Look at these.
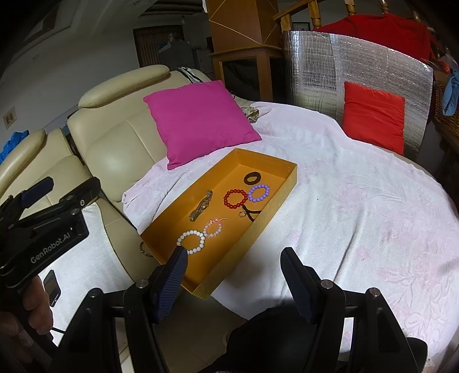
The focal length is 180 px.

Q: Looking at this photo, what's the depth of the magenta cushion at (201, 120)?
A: 620 mm.
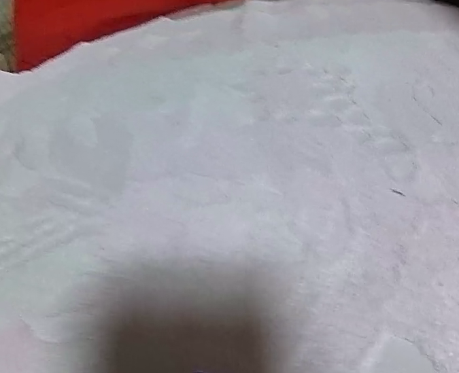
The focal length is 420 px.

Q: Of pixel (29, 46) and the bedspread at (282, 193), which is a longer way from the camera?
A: That's pixel (29, 46).
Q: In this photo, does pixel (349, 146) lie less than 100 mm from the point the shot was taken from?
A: no
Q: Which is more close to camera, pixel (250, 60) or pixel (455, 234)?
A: The nearer one is pixel (455, 234).
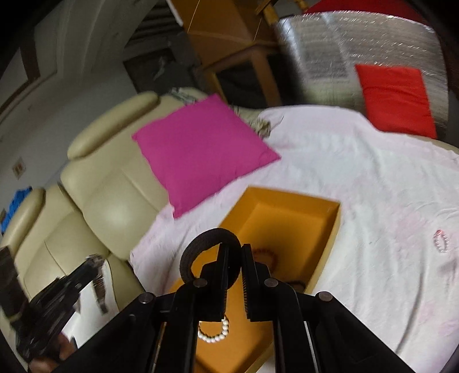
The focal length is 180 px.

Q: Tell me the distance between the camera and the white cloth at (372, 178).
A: 329 mm from the camera.
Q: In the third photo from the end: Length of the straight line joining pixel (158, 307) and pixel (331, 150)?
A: Looks like 703 mm.
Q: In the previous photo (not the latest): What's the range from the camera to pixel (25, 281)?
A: Roughly 206 mm.
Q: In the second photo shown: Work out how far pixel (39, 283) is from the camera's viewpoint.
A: Roughly 202 mm.
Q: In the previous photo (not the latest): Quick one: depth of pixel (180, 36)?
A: 432 mm.
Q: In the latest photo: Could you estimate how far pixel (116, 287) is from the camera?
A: Somewhere near 415 mm.
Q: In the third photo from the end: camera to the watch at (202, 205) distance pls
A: Depth: 450 mm.
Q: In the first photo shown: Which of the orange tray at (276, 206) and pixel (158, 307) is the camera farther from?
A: Probably the orange tray at (276, 206).
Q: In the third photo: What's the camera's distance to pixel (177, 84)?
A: Its depth is about 3460 mm.
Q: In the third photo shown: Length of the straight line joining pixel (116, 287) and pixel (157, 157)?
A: 438 mm
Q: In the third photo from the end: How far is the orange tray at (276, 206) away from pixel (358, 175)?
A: Approximately 325 mm.
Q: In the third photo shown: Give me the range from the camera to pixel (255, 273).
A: 89 mm or so.
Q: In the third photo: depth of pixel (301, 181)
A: Somewhere near 427 mm.
